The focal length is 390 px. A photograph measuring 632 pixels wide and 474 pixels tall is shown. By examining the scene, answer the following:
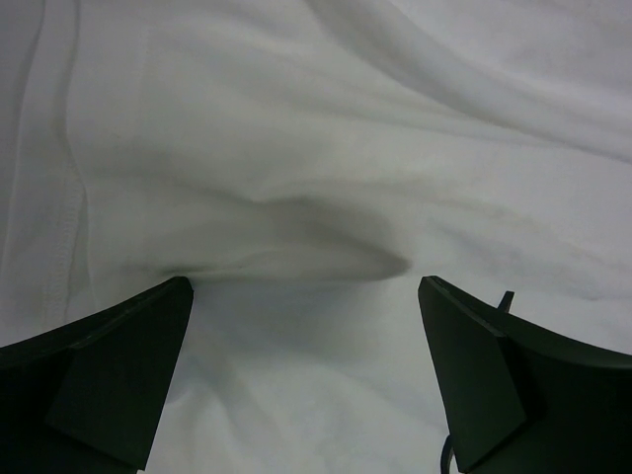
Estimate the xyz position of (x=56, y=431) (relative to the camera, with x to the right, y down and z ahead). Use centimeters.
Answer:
(-5.2, 3.7, 7.5)

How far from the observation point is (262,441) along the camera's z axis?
18.2 cm

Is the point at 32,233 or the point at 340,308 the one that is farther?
the point at 340,308

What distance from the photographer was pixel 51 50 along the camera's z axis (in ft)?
0.386

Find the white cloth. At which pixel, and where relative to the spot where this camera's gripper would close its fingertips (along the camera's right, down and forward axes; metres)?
(297, 149), offset (-0.002, -0.051, -0.003)

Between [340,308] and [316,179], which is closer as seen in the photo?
[316,179]

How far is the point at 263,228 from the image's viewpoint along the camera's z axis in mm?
152

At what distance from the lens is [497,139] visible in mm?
167

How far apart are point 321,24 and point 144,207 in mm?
91

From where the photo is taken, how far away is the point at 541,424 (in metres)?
0.068

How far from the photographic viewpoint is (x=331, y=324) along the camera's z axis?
0.173 meters

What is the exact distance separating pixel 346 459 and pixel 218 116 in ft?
0.581

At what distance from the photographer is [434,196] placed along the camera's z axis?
16.7 centimetres

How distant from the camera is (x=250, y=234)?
15.1 cm

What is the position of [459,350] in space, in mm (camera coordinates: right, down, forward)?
(39, 30, 108)

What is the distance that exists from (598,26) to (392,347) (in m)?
0.167

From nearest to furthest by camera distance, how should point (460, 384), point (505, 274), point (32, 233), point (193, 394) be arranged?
point (460, 384) → point (32, 233) → point (193, 394) → point (505, 274)

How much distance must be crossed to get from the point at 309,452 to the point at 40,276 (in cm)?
14.4
